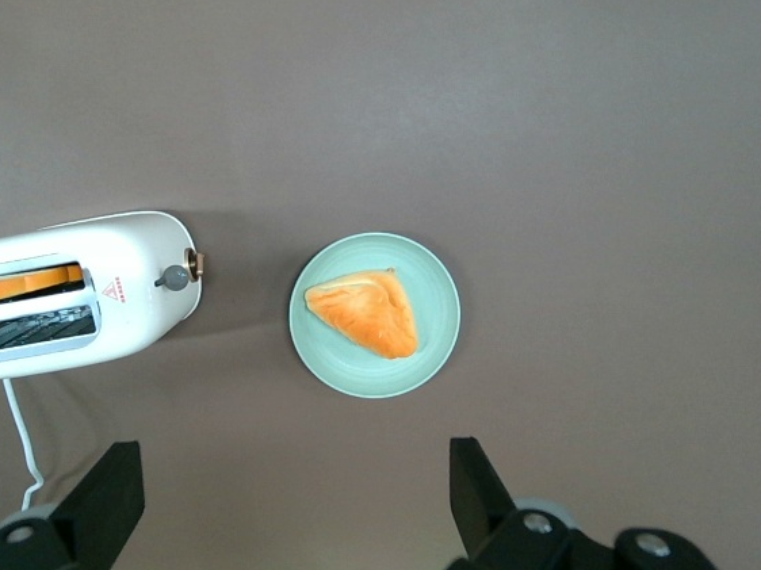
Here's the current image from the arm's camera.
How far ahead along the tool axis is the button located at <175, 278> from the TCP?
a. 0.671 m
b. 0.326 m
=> b
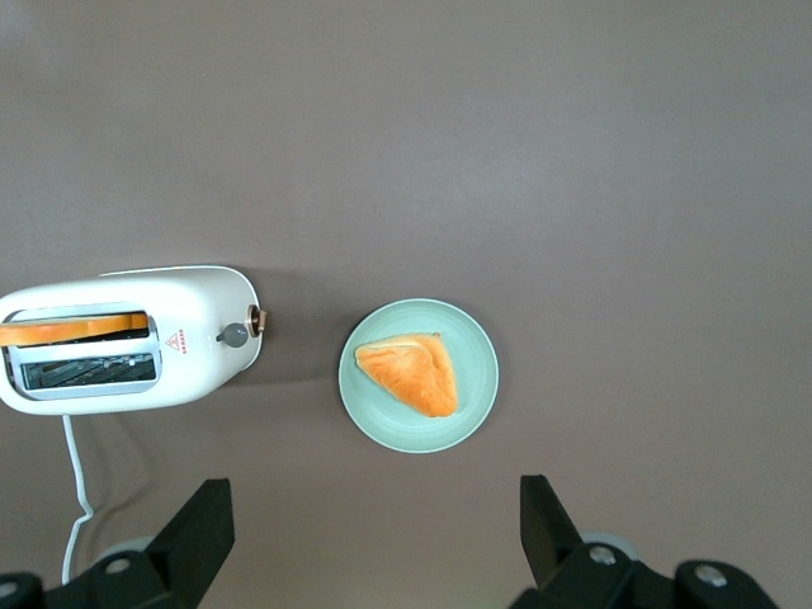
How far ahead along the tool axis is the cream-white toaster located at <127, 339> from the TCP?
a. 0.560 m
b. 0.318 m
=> b
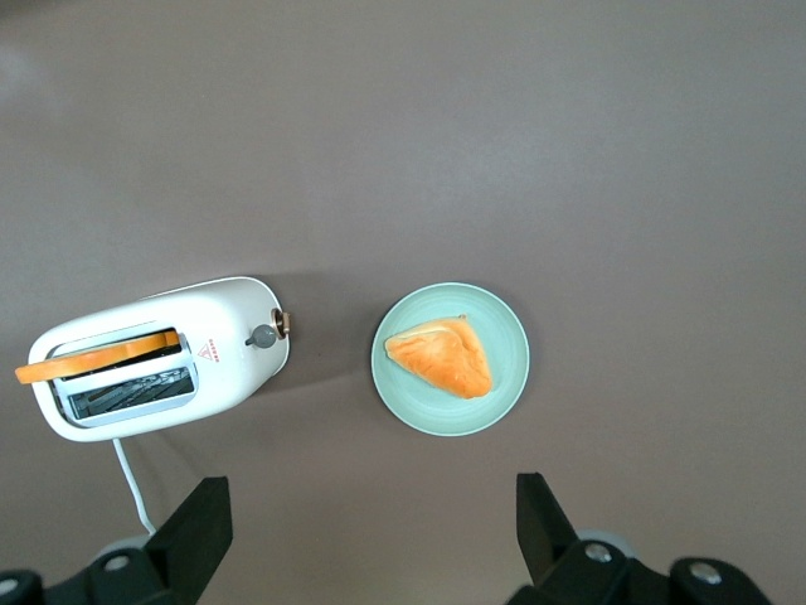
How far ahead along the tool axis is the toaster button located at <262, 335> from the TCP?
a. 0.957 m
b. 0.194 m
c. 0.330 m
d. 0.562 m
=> c
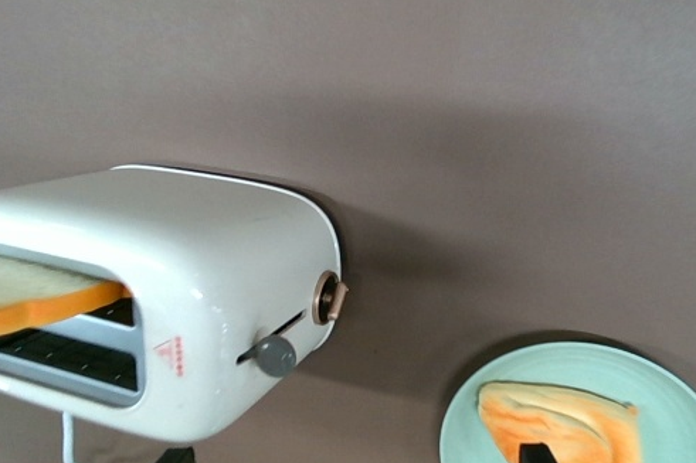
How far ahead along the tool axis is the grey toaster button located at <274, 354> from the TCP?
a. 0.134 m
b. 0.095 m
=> a
